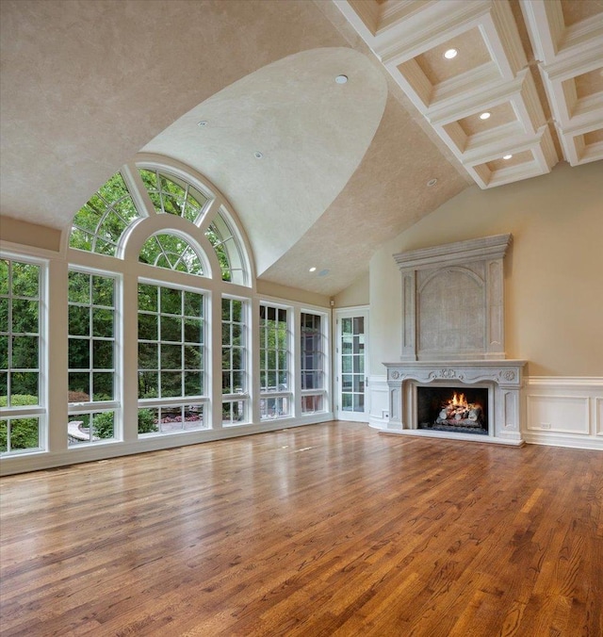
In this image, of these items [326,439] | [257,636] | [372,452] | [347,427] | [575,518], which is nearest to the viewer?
[257,636]

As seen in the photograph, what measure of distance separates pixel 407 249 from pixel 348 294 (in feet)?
6.73

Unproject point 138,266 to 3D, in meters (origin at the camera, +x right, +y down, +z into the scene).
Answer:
(-2.33, -0.75, 6.40)

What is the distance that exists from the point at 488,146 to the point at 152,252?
16.0 ft

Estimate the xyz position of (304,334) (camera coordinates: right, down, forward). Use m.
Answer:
(0.07, 0.34, 9.60)

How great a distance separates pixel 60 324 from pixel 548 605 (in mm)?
5513

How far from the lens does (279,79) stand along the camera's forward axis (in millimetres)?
5145

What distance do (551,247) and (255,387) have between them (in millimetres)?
5413

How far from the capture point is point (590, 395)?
6422 mm

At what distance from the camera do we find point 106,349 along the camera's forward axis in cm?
608

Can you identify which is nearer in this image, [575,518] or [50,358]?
[575,518]

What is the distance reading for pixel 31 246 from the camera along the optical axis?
5.29 meters

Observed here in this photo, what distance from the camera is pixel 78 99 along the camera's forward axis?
4195 millimetres

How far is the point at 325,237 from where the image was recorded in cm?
780

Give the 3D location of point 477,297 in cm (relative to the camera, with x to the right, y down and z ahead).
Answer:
(292, -35, 741)

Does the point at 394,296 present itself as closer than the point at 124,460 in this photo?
No

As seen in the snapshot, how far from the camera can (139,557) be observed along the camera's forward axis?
286cm

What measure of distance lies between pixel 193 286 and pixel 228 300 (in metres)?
0.90

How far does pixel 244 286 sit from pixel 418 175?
11.5 ft

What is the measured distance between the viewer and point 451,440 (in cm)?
721

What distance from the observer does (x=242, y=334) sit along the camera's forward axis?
817cm

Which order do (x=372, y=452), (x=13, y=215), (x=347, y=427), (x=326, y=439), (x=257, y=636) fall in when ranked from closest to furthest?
(x=257, y=636) → (x=13, y=215) → (x=372, y=452) → (x=326, y=439) → (x=347, y=427)

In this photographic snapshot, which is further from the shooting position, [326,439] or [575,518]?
[326,439]
